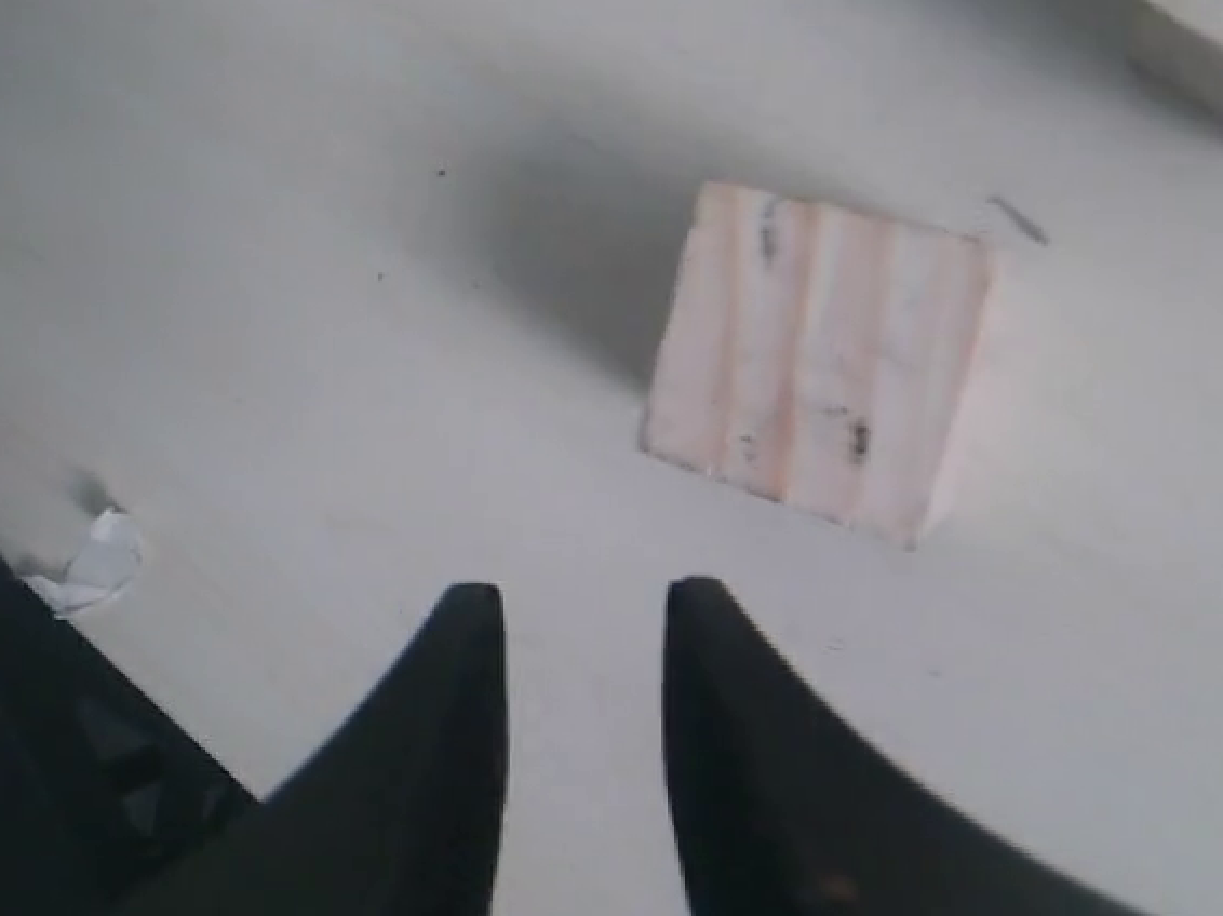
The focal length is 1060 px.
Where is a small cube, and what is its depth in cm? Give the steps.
Location: (822, 331)
Endpoints: (784, 502), (851, 212)
Size in pixels = √((851 - 784)² + (502 - 212)²) = 298 px
True size ≈ 4.9 cm
Depth = focal length × true size / size in pixels = 1060 × 4.9 / 298 = 17.4 cm
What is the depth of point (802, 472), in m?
0.175
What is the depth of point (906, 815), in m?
0.072
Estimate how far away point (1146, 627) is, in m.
0.198
